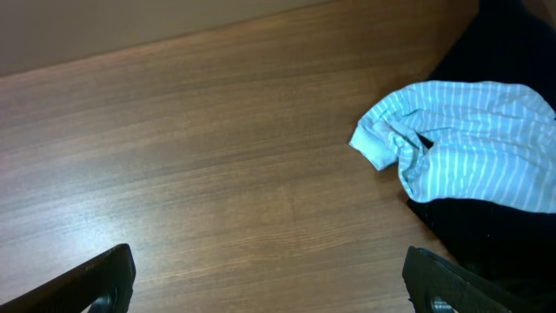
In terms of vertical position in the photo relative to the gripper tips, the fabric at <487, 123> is further up.
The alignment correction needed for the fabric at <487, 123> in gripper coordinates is 25 centimetres right and 3 centimetres down.
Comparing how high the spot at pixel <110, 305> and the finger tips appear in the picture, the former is lower.
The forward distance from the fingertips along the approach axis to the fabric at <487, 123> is 25 centimetres.
